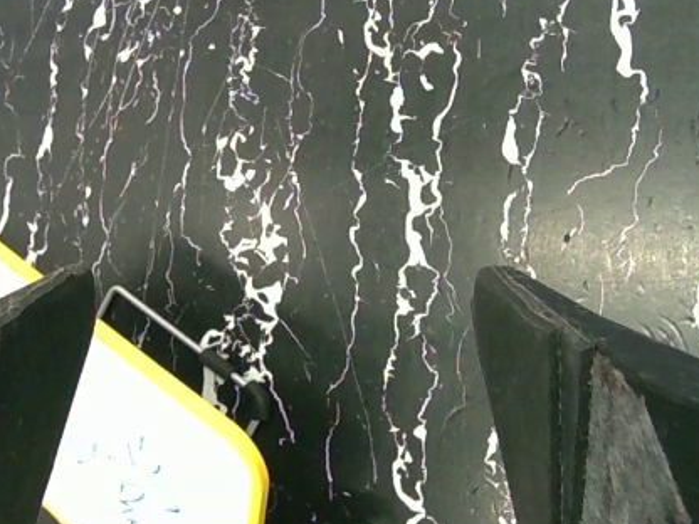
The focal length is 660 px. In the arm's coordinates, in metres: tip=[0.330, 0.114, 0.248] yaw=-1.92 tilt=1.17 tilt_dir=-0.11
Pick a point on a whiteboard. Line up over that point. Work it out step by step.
Whiteboard: pixel (157, 486)
Spot straight below the gripper: (506, 323)
Error right in the image ≈ -0.148 m
Error up in the image ≈ -0.077 m
Image right, in the arm's axes = (cos(yaw), sin(yaw)) = (cos(-1.92), sin(-1.92)) = (-0.342, -0.940)
Image up, in the arm's axes = (-sin(yaw), cos(yaw)) = (0.940, -0.342)
Move = error right · image right + error up · image up = -0.148 · (-0.342, -0.940) + (-0.077) · (0.940, -0.342) = (-0.022, 0.165) m
Goal = tip + move = (0.330, 0.114) + (-0.022, 0.165) = (0.308, 0.279) m
Distance to move = √((-0.022)² + 0.165²) = 0.166 m
Lined up already (within 0.02 m)? 0.166 ≥ 0.02, so no
